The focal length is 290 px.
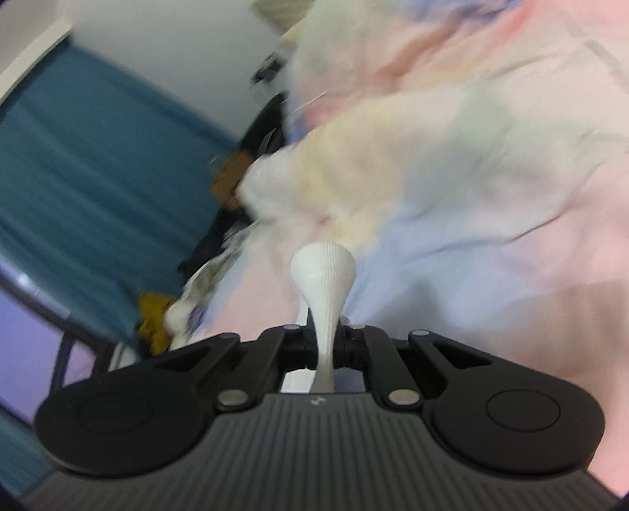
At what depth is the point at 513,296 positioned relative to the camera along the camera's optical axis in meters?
0.169

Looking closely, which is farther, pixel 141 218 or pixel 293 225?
pixel 141 218

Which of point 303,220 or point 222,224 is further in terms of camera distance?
point 222,224

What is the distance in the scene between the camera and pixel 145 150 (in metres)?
1.447

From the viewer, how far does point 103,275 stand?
1.250 m

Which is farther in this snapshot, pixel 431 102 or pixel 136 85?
pixel 136 85

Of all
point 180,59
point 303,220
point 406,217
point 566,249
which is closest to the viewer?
point 566,249

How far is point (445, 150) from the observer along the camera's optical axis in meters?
0.241

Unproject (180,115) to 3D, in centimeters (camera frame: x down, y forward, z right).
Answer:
(-82.9, 157.1, -89.4)

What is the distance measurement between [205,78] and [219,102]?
18.3cm

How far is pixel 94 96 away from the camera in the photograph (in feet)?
4.096

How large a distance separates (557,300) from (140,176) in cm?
180.9

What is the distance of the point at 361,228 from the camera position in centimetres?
37.5

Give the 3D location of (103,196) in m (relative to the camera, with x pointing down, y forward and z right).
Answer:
(-0.279, 1.301, -1.225)

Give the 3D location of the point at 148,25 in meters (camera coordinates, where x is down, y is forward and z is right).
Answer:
(-1.222, 1.051, -0.953)

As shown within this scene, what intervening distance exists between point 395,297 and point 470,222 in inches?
3.94

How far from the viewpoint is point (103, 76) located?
127.4 centimetres

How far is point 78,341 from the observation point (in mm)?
1283

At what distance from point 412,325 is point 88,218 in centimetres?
171.6

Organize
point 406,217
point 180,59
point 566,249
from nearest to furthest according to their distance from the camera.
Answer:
point 566,249
point 406,217
point 180,59

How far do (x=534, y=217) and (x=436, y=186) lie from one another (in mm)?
108

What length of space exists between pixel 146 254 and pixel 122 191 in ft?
1.302

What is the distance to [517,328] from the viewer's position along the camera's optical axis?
15.6cm
